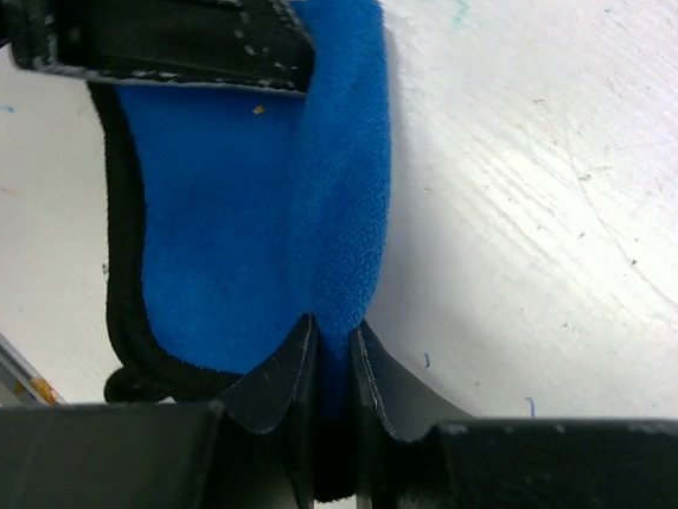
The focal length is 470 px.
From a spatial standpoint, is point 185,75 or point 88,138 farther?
point 88,138

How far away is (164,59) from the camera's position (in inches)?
5.43

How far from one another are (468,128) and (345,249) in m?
0.067

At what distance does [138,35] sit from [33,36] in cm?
2.7

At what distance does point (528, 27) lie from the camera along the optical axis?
0.520 ft

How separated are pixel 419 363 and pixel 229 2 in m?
0.133

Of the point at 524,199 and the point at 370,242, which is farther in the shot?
the point at 524,199

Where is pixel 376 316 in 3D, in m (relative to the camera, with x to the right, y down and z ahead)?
(0.014, 0.023, 0.174)

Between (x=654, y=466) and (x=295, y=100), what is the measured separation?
0.507 ft

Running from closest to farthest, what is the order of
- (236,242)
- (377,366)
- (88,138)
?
(377,366) → (236,242) → (88,138)

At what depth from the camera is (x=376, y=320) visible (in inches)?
6.87

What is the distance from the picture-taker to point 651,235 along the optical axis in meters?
0.152

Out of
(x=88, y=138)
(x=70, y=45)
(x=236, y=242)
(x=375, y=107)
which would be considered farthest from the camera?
(x=88, y=138)

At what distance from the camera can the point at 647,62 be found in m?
0.151

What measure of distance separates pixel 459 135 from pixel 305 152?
0.056 m

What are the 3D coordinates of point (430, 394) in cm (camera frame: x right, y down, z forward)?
(1.7, 2.6, 8.4)

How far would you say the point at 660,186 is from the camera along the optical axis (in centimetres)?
15.1

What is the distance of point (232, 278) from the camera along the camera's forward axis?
0.172m

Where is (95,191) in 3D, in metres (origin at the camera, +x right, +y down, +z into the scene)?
(-0.104, -0.027, 0.200)

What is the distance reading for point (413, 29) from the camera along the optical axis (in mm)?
167

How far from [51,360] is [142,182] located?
0.099 meters

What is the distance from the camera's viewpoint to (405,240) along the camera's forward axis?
17.1 centimetres

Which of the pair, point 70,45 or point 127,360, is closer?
point 70,45
